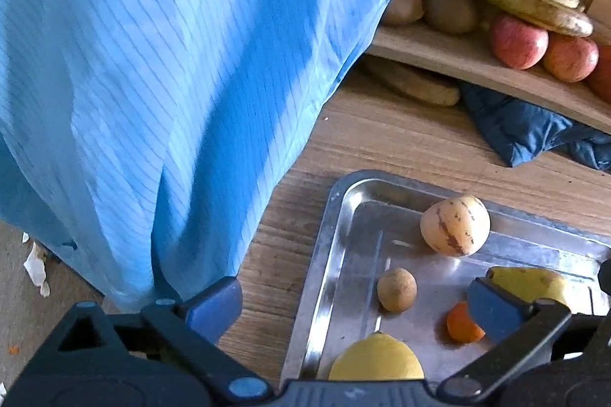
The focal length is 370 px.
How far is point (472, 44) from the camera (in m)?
0.305
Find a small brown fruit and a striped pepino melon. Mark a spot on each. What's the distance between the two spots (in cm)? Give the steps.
Small brown fruit: pixel (395, 291), depth ~ 21.3 cm
Striped pepino melon: pixel (455, 226), depth ~ 22.1 cm
Offset across the image ~ 5.3 cm
Depth offset = 22.1 - 21.3 = 0.8 cm
Straight-line distance = sqrt(offset across the image**2 + depth offset**2) = sqrt(5.3**2 + 0.8**2) = 5.4 cm
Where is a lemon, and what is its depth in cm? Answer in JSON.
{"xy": [376, 357], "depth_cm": 16.1}
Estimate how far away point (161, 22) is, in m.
0.102
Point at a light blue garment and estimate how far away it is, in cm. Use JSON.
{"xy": [154, 47], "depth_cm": 10.7}
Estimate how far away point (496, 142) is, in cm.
31.6
